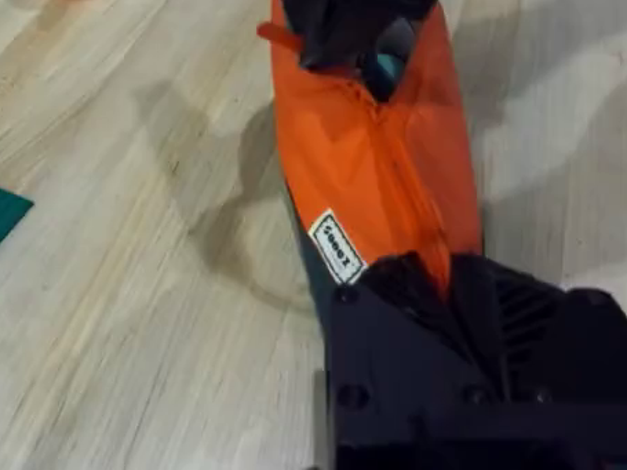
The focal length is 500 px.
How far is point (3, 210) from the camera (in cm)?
30.1
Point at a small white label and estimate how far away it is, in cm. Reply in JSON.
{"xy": [339, 254], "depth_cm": 21.4}
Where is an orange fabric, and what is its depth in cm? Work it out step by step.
Pixel: (375, 157)
Opposite edges: (285, 178), (468, 144)
Size in the image = √((468 − 285)² + (178 − 144)²) = 186 px
True size ≈ 8.6 cm
Distance = focal length × true size ÷ size in the image = 500 × 8.6 ÷ 186 = 23.1 cm
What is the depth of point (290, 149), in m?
0.246
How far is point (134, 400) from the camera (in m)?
0.246
